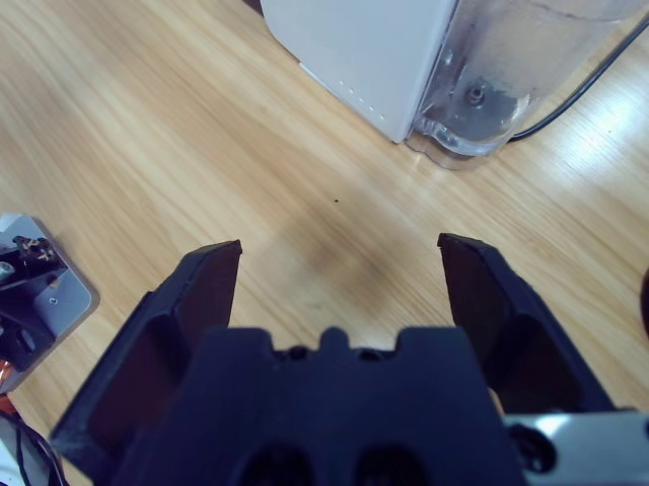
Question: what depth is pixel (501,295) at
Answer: 8.0 cm

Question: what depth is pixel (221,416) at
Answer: 4.6 cm

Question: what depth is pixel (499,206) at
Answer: 25.6 cm

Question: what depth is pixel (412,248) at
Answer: 25.0 cm

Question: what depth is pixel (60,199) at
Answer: 26.5 cm

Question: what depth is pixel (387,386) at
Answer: 4.9 cm

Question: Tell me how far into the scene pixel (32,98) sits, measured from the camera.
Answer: 28.7 cm

